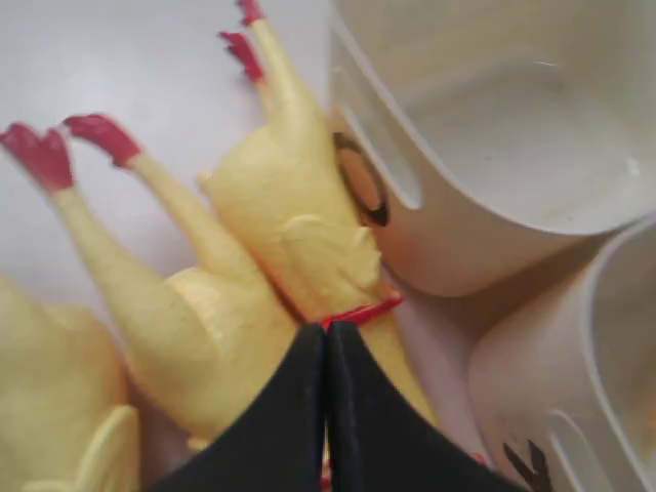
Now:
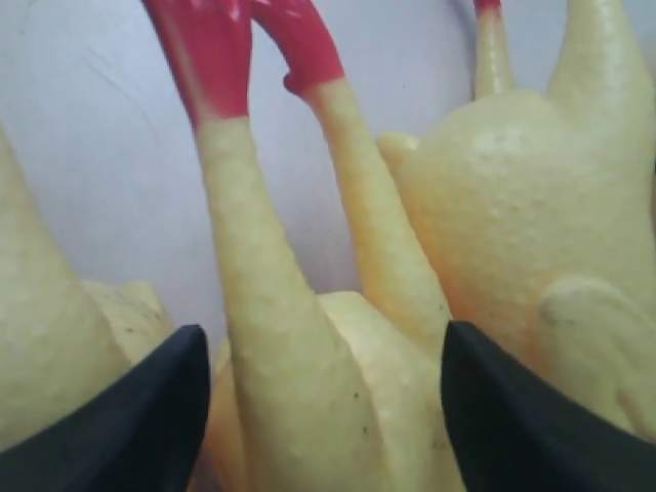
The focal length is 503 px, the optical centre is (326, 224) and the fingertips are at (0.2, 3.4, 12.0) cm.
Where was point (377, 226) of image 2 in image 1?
[190, 224]
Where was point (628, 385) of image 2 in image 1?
[342, 265]
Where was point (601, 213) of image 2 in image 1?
[300, 179]
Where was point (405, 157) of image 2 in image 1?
[207, 184]
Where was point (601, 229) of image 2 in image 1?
[302, 187]
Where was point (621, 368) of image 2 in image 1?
[335, 257]
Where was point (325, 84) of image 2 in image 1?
[129, 160]
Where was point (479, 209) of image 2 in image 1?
[241, 198]
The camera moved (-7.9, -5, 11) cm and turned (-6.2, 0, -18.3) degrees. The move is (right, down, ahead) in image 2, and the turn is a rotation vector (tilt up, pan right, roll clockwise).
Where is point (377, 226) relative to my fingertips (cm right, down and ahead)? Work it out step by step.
Same point in image 1: (190, 224)
Lens distortion: small
With the camera's turn undone = (190, 224) rotated by (6.2, 0, 18.3) degrees = (204, 127)
Parallax in x = 204 - 377 = -173 px
Pixels from centre = 204 - 326 = -122 px
Depth = (focal length · move right - pixels from centre · move ahead) / parallax = (503 · (-7.9) - (-122) · 11) / (-173) = (-3973.7 - (-1342)) / (-173) = -2631.7 / (-173) = 15.2 cm
Right of the camera = (x - centre x) · depth / focal length = (377 - 326) · 15.2 / 503 = 1.5 cm
Down from the camera = (y - centre y) · depth / focal length = (226 - 224) · 15.2 / 503 = 0.1 cm
Offset = (right, down, depth) - fingertips = (1.5, 0.1, 15.2) - (0.2, 3.4, 12.0) = (1.3, -3.3, 3.2) cm
If I closed now, would that point be between the fingertips? no
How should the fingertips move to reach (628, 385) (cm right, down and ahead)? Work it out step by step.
Same point in image 1: (342, 265)
Lens distortion: small
With the camera's turn undone = (342, 265) rotated by (6.2, 0, 18.3) degrees = (337, 214)
Parallax in x = 337 - 628 = -291 px
Pixels from centre = 337 - 326 = 11 px
Depth = (focal length · move right - pixels from centre · move ahead) / parallax = (503 · (-7.9) - 11 · 11) / (-291) = (-3973.7 - 121) / (-291) = -4094.7 / (-291) = 14.1 cm
Right of the camera = (x - centre x) · depth / focal length = (628 - 326) · 14.1 / 503 = 8.5 cm
Down from the camera = (y - centre y) · depth / focal length = (385 - 224) · 14.1 / 503 = 4.5 cm
Offset = (right, down, depth) - fingertips = (8.5, 4.5, 14.1) - (0.2, 3.4, 12.0) = (8.3, 1.1, 2.1) cm
If I closed now, would that point be between the fingertips? no
